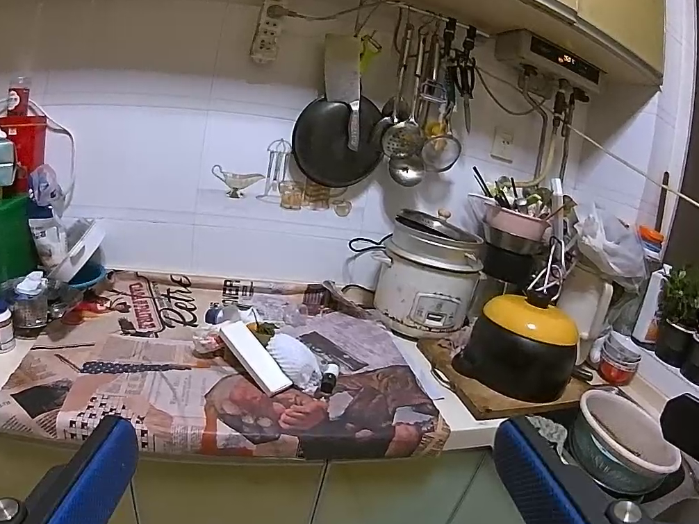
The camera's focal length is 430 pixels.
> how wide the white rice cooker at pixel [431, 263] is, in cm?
24 cm
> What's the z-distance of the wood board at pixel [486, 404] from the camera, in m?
0.74 m
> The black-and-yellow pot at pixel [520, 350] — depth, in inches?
29 in
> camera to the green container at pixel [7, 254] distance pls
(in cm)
71 cm
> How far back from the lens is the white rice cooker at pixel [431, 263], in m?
0.91 m
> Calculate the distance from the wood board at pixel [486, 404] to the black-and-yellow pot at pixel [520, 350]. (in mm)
123 mm
